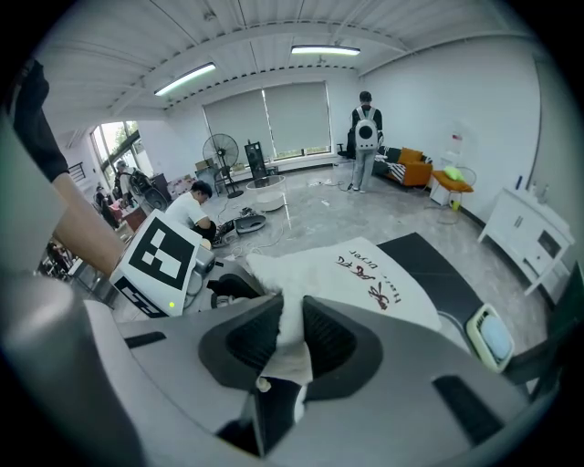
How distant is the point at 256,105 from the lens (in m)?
2.859

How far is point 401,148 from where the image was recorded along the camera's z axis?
7.552 feet

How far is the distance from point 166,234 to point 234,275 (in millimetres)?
103

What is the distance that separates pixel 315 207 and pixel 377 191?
1.226 m

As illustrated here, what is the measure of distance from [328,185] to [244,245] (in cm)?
194.8

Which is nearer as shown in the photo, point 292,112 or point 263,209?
point 263,209

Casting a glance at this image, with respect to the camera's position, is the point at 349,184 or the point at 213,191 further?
the point at 213,191

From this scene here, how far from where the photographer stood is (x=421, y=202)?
5.651 feet

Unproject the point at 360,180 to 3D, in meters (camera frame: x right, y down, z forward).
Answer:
(1.155, -0.868, 2.161)

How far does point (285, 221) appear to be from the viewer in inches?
72.67

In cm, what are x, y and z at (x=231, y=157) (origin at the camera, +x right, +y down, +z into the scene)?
(-141.7, -166.5, 276.7)

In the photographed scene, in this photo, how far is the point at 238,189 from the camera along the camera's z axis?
3.431 meters

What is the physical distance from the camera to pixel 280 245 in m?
1.473

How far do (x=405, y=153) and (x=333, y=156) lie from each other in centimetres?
206.9

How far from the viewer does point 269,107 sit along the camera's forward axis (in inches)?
115.28

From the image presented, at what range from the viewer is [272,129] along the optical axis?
10.860 ft

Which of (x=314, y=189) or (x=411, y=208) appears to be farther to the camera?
(x=314, y=189)
